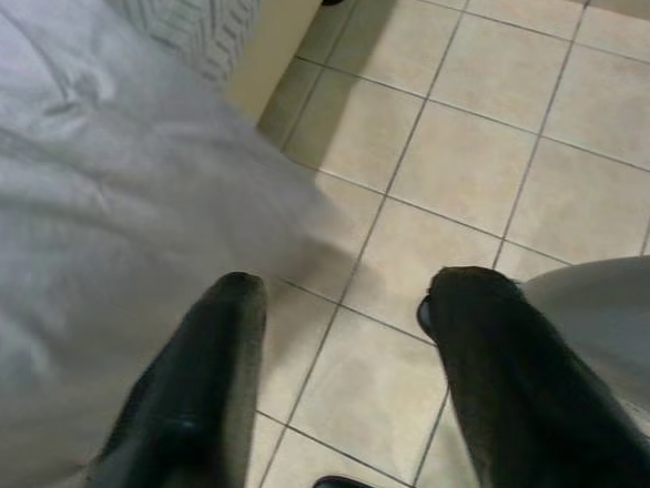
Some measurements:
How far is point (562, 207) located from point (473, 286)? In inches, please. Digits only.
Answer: 28.6
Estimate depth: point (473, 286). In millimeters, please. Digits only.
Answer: 87
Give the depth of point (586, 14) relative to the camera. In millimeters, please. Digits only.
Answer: 806
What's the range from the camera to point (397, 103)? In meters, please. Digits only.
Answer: 0.796
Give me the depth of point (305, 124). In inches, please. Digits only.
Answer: 31.5
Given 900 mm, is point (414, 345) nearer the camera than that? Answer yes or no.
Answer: Yes.
